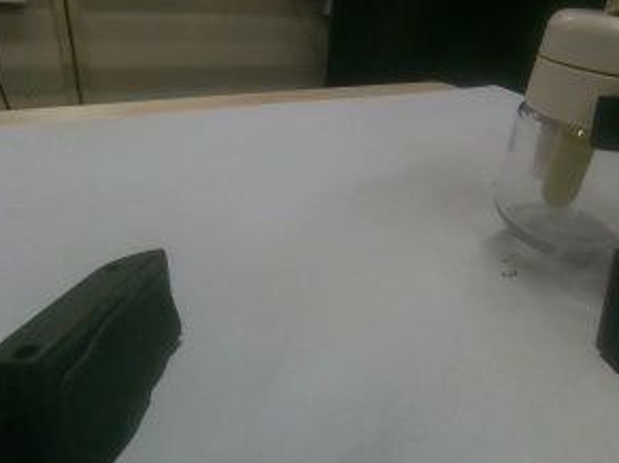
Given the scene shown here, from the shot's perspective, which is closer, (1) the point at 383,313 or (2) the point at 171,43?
(1) the point at 383,313

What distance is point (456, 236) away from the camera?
0.954 ft

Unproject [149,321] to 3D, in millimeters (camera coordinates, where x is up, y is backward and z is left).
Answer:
(-16, -83, 28)

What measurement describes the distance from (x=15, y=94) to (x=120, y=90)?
0.879ft

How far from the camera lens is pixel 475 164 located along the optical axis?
0.400 meters

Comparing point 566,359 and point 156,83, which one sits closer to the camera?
point 566,359

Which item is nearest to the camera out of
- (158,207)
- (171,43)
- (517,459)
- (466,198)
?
(517,459)

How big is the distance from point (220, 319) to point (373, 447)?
0.279ft

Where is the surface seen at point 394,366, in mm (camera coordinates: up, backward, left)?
(-57, -192, -36)

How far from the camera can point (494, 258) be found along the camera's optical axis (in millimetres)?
273

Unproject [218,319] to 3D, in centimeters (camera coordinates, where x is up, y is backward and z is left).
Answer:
(-3.9, -20.4, 4.0)

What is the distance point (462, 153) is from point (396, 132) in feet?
0.224

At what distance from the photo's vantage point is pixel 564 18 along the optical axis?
0.208 meters

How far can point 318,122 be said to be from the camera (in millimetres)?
446

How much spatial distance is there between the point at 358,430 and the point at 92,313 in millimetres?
122

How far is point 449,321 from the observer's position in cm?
22.0

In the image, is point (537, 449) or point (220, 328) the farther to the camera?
point (220, 328)

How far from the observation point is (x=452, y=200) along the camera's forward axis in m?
0.334

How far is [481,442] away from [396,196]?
7.63 inches

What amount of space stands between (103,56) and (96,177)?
48.00 inches

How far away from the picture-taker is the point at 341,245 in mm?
266

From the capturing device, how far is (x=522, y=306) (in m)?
0.235

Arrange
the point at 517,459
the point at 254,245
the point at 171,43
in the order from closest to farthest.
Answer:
1. the point at 517,459
2. the point at 254,245
3. the point at 171,43
